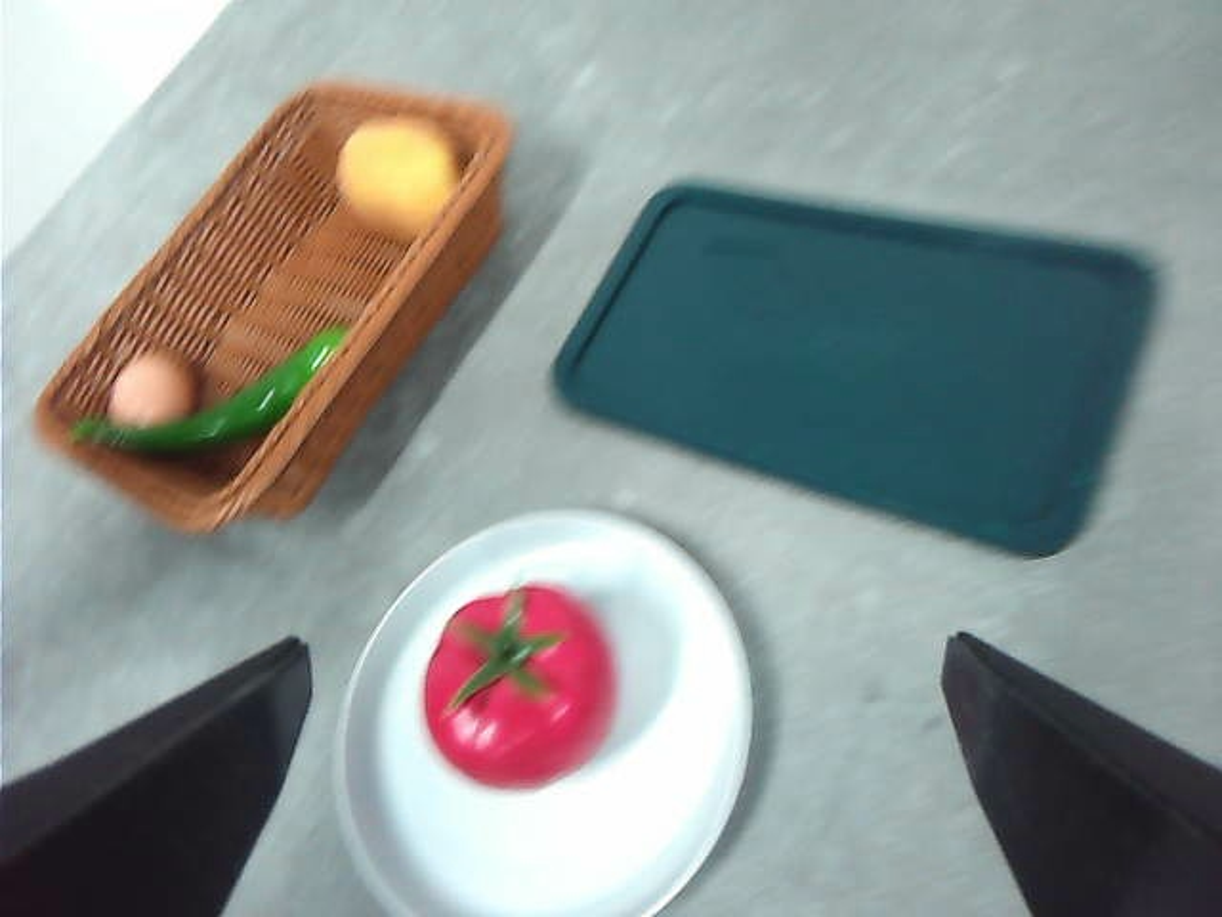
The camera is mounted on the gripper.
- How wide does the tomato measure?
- 2.9 inches.
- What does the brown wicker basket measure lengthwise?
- 11.1 inches.
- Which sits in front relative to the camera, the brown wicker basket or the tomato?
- The tomato.
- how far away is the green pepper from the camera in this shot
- 18.7 inches.
